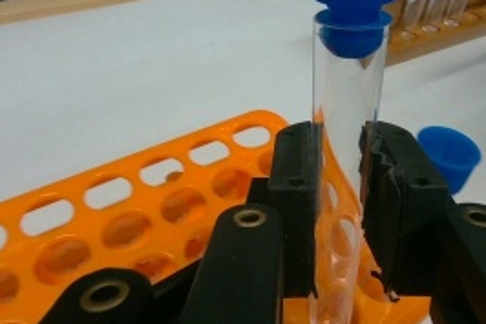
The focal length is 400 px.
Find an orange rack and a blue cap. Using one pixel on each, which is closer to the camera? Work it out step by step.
Orange rack: at (126, 215), depth ≈ 15.4 cm
Blue cap: at (452, 151), depth ≈ 9.5 cm
Depths: 9.5 < 15.4
Answer: blue cap
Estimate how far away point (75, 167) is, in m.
0.23
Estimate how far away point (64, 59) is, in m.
0.31
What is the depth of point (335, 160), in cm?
7.6
